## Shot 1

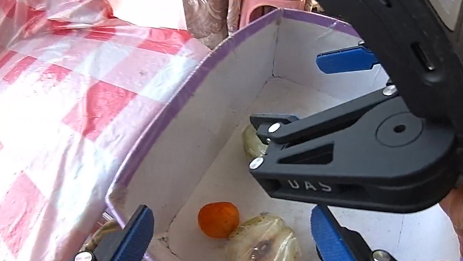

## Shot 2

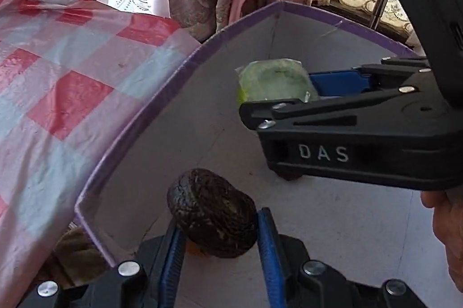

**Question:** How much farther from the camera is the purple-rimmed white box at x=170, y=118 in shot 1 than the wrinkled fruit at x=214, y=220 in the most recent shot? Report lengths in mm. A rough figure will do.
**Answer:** 79

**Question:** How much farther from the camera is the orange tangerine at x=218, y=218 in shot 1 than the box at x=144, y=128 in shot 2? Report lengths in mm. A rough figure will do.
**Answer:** 40

